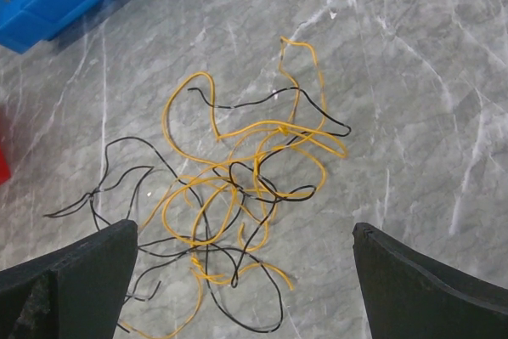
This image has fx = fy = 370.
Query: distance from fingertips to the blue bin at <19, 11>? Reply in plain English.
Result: About 0.278 meters from the blue bin at <19, 11>.
